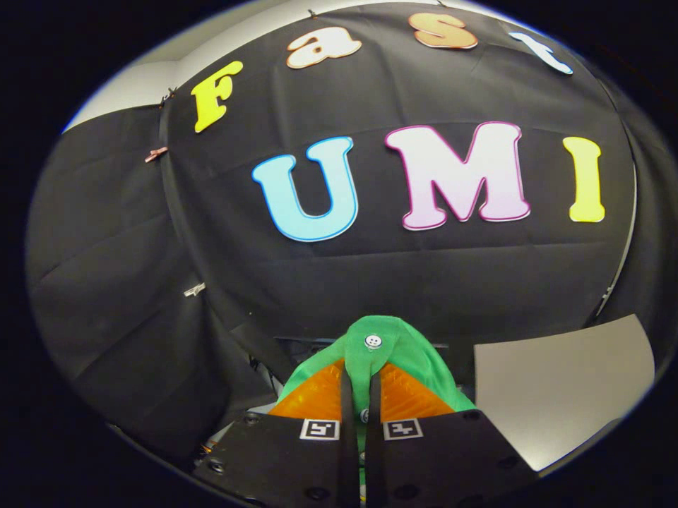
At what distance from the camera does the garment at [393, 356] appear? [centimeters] 12.8 cm or so.
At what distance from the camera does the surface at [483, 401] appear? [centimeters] 19.5 cm or so.
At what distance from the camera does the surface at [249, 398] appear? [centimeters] 102.1 cm or so.
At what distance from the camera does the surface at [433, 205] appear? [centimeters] 54.8 cm or so.
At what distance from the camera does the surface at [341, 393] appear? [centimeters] 9.3 cm or so.
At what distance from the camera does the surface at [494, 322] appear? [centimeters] 60.7 cm or so.
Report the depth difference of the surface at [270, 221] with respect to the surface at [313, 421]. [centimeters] 64.5 cm more distance.
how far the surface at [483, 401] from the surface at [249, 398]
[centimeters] Looks like 132.7 cm.
